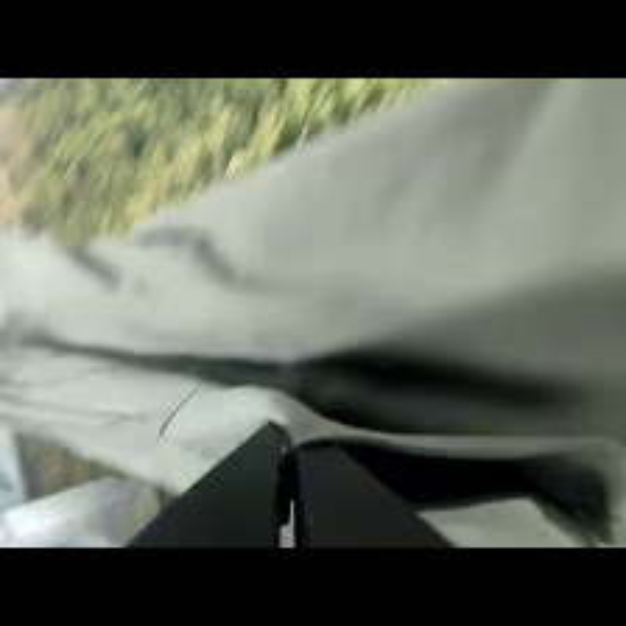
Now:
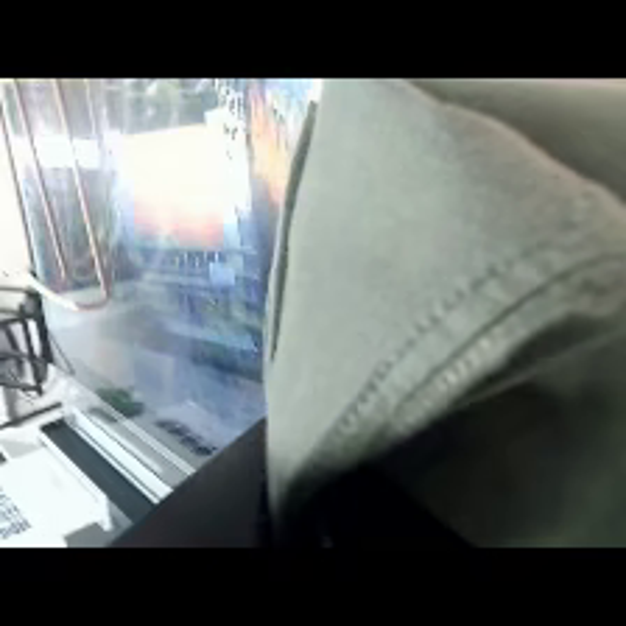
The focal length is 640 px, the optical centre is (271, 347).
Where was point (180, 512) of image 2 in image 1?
on the gripper
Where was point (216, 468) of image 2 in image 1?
on the gripper
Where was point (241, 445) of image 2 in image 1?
on the gripper
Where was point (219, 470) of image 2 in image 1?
on the gripper
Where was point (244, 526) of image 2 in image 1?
on the gripper
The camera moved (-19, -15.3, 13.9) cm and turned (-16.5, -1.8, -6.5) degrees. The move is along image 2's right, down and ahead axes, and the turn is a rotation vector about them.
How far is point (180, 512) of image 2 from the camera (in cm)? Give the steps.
Same point in image 1: it moves with the camera, so can't triangulate
Depth ≈ 11.0 cm
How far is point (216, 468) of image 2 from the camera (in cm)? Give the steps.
Same point in image 1: it moves with the camera, so can't triangulate
Depth ≈ 12.9 cm
